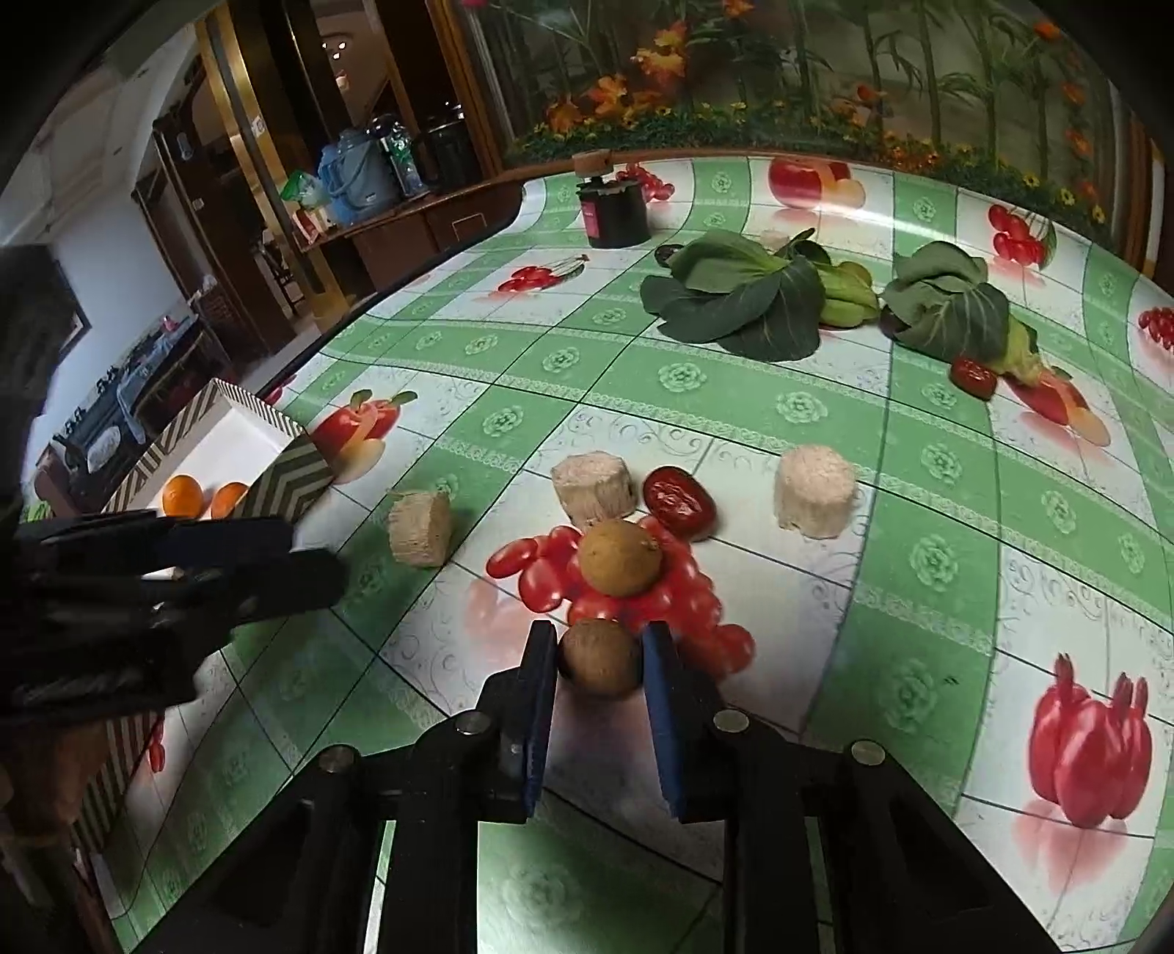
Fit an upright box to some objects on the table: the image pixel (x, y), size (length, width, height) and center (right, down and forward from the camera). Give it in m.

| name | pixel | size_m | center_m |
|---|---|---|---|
| beige cylindrical piece | [815, 487] | [0.027, 0.025, 0.020] | [0.075, 0.006, 0.138] |
| red dried date | [679, 503] | [0.025, 0.016, 0.019] | [0.031, 0.011, 0.147] |
| beige cylindrical piece | [420, 525] | [0.024, 0.018, 0.024] | [-0.060, 0.021, 0.160] |

